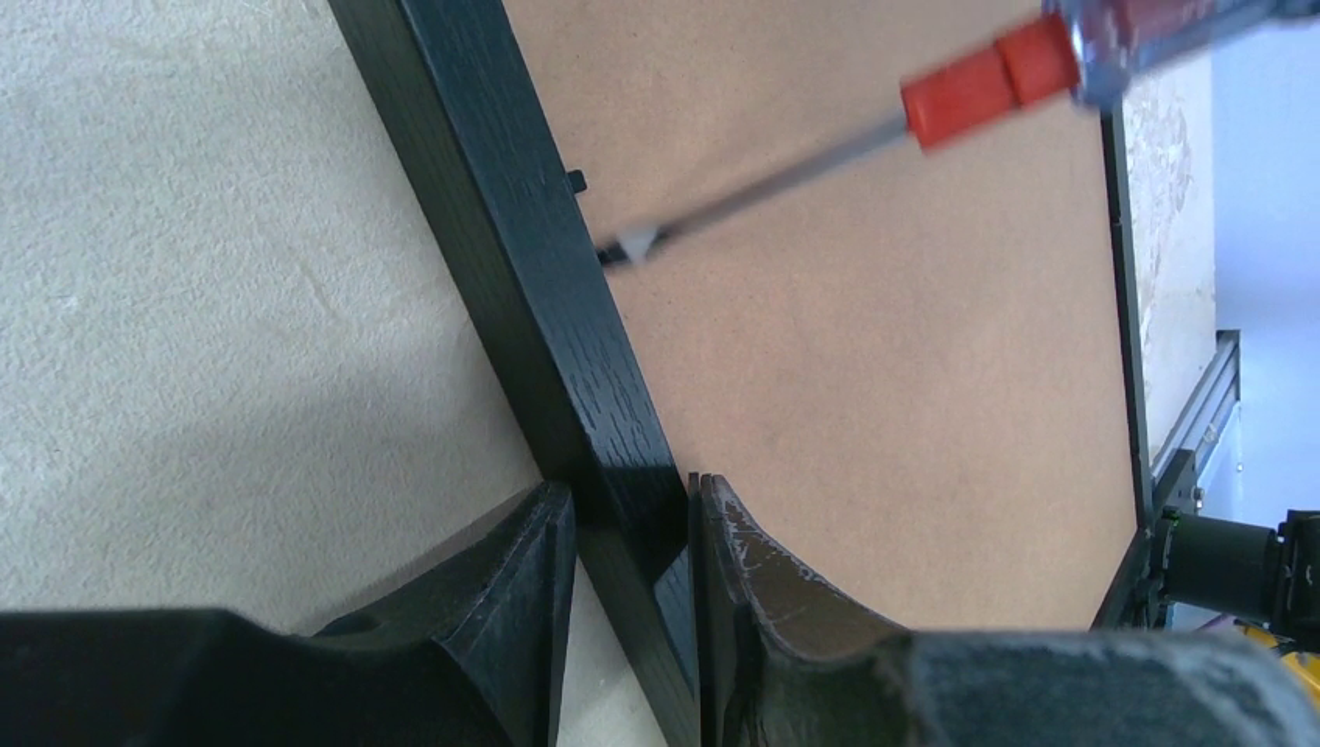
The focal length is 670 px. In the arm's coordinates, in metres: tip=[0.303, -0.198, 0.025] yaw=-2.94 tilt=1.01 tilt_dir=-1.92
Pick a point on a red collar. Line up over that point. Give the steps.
Red collar: at (964, 98)
Where the gripper would land: (634, 493)
Gap right in the picture ≈ 0.006 m
Gap up in the picture ≈ 0.068 m
Picture right, in the arm's axes = (cos(yaw), sin(yaw)) = (cos(-2.94), sin(-2.94)) = (-0.980, -0.200)
Picture up, in the arm's axes = (-sin(yaw), cos(yaw)) = (0.200, -0.980)
Move = gap right * picture right + gap up * picture up = 0.006 * (-0.980, -0.200) + 0.068 * (0.200, -0.980) = (0.008, -0.068) m
Goal = tip + move = (0.303, -0.198) + (0.008, -0.068) = (0.311, -0.266) m
Distance to move = sqrt(0.008^2 + (-0.068)^2) = 0.068 m
Lined up before moving (within 0.02 m)? 0.068 >= 0.02, so no
